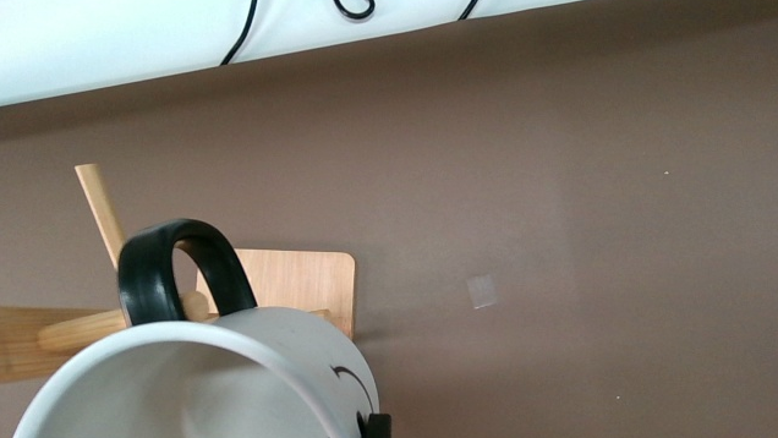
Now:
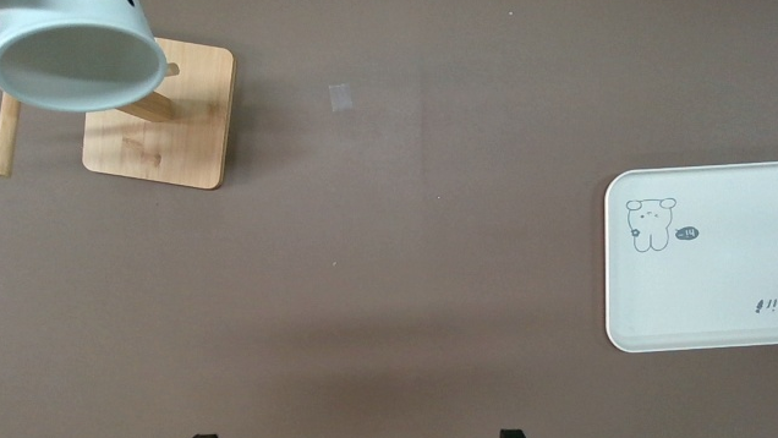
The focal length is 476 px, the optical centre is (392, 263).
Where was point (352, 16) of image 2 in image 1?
[485, 199]
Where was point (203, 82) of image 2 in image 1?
[322, 292]
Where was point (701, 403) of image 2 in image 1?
out of view
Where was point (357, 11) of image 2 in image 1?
[490, 194]
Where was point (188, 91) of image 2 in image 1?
[306, 302]
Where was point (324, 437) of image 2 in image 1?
out of view
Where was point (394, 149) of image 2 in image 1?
[554, 346]
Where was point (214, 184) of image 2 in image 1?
hidden
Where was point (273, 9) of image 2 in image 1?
[394, 202]
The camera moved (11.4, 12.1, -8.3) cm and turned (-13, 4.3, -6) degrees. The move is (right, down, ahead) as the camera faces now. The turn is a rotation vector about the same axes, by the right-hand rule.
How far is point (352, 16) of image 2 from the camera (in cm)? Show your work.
Match in image 1: (485, 199)
Lens distortion: small
With the camera's turn undone = (485, 199) rotated by (13, -4.3, 6) degrees = (465, 94)
Parallax in x = 465 - 352 = 113 px
Pixels from centre = 465 - 392 = 73 px
Depth = (focal length * move right - pixels from centre * move ahead) / parallax = (476 * 11.4 - 73 * (-8.3)) / 113 = (5426.4 - (-605.9)) / 113 = 6032.3 / 113 = 53.4 cm
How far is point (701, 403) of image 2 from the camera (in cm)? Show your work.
Match in image 1: out of view, so can't triangulate
Estimated depth: about 59.0 cm
